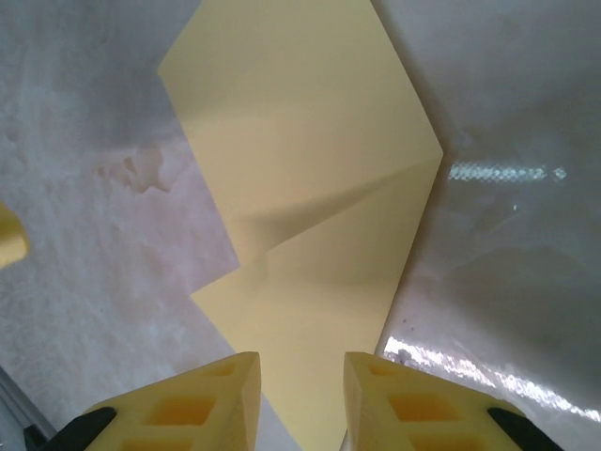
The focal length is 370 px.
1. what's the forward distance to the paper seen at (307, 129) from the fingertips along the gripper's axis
roughly 6.2 centimeters
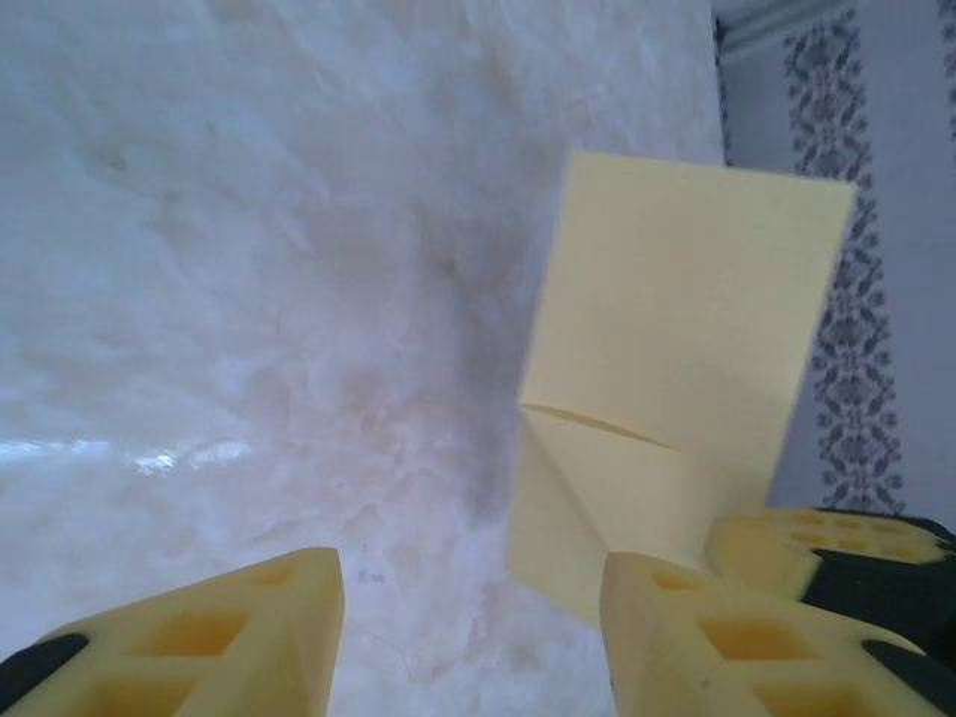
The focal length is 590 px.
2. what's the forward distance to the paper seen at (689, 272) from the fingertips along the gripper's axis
roughly 11.3 centimeters
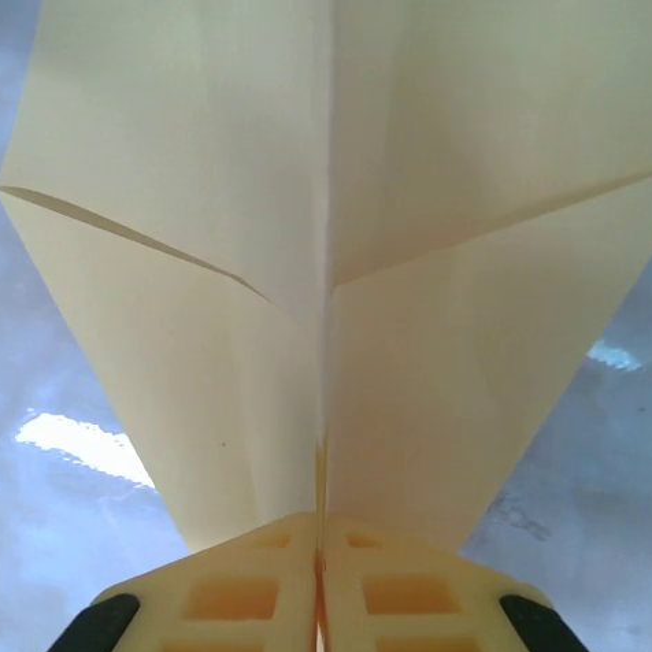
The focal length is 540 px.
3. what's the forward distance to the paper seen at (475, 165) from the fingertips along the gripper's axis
roughly 2.6 centimeters
